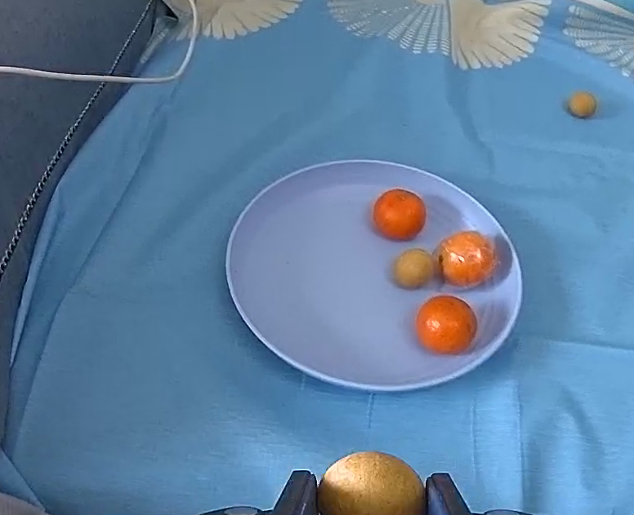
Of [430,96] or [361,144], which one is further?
[430,96]

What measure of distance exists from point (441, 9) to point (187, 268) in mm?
439

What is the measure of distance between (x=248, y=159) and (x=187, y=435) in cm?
23.9

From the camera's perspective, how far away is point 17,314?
1.280ft

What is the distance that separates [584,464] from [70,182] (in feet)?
1.41

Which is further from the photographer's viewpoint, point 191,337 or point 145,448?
point 191,337

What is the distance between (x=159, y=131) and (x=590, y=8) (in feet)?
1.66

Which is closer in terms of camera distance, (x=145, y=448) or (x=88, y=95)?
(x=145, y=448)

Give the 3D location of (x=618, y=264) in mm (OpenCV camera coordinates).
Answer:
(236, 1, 440)

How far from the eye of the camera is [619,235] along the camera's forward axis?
460 mm

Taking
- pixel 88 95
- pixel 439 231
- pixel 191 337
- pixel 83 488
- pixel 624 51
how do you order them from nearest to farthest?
pixel 83 488
pixel 191 337
pixel 439 231
pixel 88 95
pixel 624 51

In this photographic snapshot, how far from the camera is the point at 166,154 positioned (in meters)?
0.50

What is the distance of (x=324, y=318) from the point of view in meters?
0.40

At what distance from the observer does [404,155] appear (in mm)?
510

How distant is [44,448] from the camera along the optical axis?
1.104 ft

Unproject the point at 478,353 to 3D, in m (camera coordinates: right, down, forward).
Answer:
(0.100, 0.059, 0.365)

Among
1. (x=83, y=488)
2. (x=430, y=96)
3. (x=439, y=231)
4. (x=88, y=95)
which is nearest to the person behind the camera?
(x=83, y=488)

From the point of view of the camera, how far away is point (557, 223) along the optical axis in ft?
1.53

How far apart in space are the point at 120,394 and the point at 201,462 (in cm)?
7.0

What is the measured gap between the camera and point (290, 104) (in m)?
0.55

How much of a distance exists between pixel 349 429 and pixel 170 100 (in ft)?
1.16

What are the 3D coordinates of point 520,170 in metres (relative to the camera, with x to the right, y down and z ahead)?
(0.174, -0.079, 0.505)

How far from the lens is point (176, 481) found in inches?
12.95
